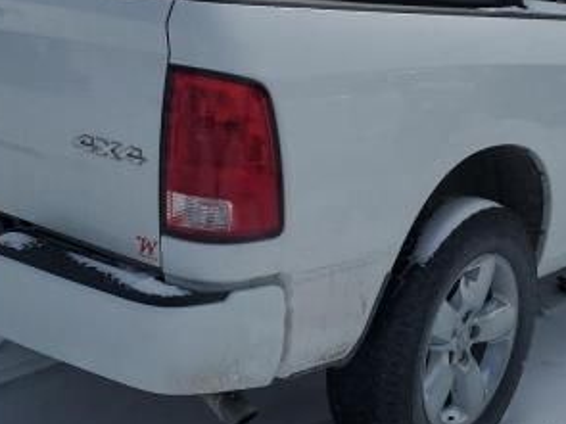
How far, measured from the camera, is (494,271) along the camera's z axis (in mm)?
3106

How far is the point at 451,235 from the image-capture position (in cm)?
281

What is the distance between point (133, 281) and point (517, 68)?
140cm

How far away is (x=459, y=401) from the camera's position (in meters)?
3.11

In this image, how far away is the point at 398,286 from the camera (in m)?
2.74

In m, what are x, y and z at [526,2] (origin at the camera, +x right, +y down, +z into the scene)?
(0.88, -0.76, 3.38)

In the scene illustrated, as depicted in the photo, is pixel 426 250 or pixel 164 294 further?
pixel 426 250

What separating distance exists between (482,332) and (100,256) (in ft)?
4.45

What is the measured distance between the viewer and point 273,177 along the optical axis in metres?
2.20

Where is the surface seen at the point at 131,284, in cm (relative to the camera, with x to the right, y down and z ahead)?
(-36, 17, 226)

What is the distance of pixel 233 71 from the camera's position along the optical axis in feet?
6.89

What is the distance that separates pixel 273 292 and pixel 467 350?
1.05 metres

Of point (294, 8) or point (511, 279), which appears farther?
point (511, 279)

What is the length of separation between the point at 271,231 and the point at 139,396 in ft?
5.10

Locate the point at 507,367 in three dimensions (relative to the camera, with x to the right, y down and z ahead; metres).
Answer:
(0.76, 0.53, 3.25)

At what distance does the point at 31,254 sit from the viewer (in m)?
2.43

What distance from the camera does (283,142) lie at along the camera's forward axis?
86.0 inches

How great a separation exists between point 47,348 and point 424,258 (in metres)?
1.07

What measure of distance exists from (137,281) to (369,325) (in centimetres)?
76

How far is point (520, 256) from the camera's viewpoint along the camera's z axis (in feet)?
10.3

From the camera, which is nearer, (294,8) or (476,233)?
(294,8)
